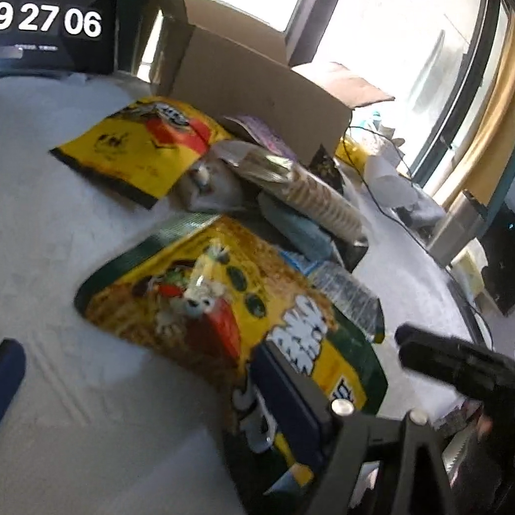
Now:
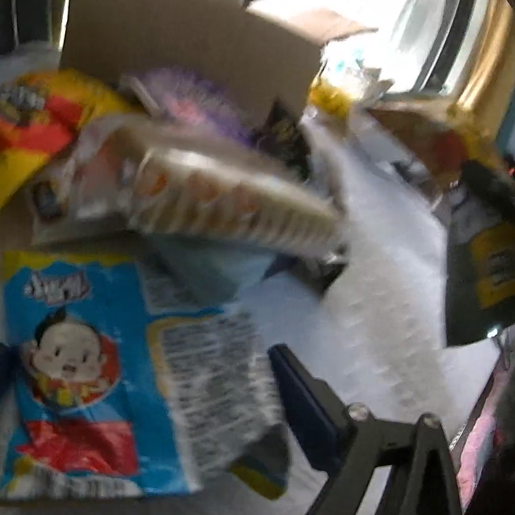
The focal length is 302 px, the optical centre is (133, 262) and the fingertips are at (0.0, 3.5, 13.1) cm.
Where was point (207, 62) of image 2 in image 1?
[272, 114]
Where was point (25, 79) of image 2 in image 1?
[164, 101]
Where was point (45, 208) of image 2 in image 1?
[201, 184]
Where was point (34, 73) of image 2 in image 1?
[163, 98]
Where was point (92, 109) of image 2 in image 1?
[216, 133]
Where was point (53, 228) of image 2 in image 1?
[205, 197]
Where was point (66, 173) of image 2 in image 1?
[208, 168]
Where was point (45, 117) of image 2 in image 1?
[192, 131]
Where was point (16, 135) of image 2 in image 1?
[178, 136]
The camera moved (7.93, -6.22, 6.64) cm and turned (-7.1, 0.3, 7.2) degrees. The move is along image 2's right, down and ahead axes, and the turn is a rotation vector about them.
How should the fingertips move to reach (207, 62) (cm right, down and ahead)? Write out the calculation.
Same point in image 1: (272, 114)
Lens distortion: too large to triangulate
Estimated depth ≈ 22.9 cm
Right of the camera ≈ 6.9 cm
Down from the camera ≈ -18.5 cm
Offset = (right, down, depth) - fingertips = (6.9, -18.5, 22.9) - (0.0, 3.5, 13.1) = (6.9, -22.0, 9.8) cm
Would the fingertips close on that exact spot? no
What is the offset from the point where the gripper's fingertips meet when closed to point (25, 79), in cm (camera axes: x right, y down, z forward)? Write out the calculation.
Same point in image 1: (164, 101)
Lens distortion: too large to triangulate
Estimated depth ≈ 16.7 cm
Right of the camera ≈ -7.2 cm
Down from the camera ≈ -12.4 cm
Offset = (right, down, depth) - fingertips = (-7.2, -12.4, 16.7) - (0.0, 3.5, 13.1) = (-7.2, -15.9, 3.6) cm
Would the fingertips close on that exact spot? no
